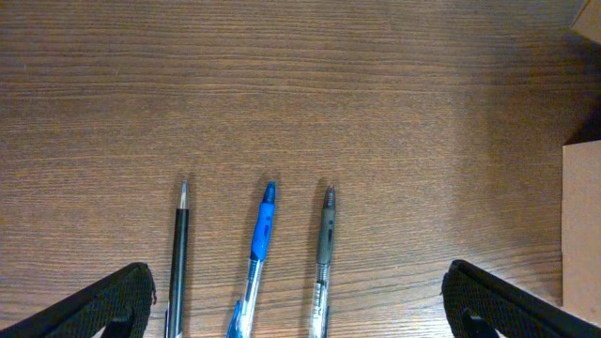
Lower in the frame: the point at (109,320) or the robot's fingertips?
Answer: The point at (109,320) is lower in the frame.
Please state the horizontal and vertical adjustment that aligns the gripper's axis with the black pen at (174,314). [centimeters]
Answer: Aligning the claw with the black pen at (174,314) in the gripper's frame takes 8.9 centimeters to the left and 11.3 centimeters down.
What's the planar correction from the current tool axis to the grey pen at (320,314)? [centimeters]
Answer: In the gripper frame, pointing the fingers straight at the grey pen at (320,314) calls for a shift of 1.5 centimeters to the right and 11.9 centimeters down.
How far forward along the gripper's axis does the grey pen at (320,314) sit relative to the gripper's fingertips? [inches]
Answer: Looks like 3.2 inches.
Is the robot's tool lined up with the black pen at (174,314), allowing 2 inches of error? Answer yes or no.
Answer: No
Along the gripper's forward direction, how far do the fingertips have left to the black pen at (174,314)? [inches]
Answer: About 2.9 inches along the axis.
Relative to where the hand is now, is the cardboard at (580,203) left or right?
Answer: Right, I think.
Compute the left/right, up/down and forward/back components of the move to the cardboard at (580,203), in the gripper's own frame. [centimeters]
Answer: Measured from the fingertips in the gripper frame, the cardboard at (580,203) lies 21.7 centimeters to the right, 5.4 centimeters down and 12.9 centimeters forward.
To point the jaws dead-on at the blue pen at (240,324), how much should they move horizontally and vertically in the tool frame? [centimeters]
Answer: The alignment correction needed for the blue pen at (240,324) in the gripper's own frame is 4.2 centimeters to the left and 12.2 centimeters down.
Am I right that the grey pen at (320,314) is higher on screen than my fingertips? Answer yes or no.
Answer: No.
